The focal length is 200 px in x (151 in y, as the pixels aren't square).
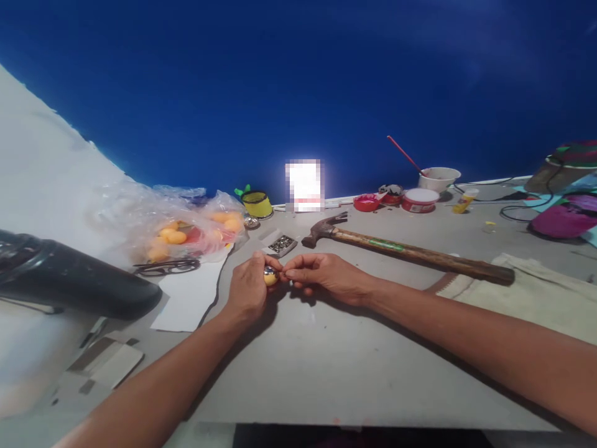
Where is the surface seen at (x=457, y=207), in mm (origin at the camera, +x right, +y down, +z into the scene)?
(336, -47, 436)

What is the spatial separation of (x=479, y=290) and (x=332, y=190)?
1.193 ft

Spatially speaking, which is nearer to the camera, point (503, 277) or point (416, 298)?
point (416, 298)

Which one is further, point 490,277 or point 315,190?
point 315,190

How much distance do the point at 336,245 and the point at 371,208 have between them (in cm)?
16.9

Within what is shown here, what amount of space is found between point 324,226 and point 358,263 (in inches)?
4.71

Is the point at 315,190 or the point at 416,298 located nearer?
the point at 416,298

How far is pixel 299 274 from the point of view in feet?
0.91

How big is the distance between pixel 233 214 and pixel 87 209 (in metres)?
0.27

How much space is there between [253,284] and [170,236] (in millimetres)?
337

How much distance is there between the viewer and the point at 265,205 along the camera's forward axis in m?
0.49

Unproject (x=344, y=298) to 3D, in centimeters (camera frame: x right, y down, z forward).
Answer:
(6.2, 13.4, 27.0)

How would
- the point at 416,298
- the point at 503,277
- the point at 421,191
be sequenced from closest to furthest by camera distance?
1. the point at 416,298
2. the point at 503,277
3. the point at 421,191

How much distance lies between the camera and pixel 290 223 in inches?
19.05

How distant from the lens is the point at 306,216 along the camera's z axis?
50.5 cm

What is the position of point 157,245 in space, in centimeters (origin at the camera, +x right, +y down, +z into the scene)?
(-32.2, 6.6, 43.0)

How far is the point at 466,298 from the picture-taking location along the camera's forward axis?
0.29 meters

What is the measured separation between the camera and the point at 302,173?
1.549 ft

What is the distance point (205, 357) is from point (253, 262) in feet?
0.51

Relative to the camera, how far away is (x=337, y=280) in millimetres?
260

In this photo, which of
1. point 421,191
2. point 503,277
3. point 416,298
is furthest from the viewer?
point 421,191

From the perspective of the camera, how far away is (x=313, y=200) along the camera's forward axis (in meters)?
0.49

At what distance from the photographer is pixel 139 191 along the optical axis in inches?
15.86
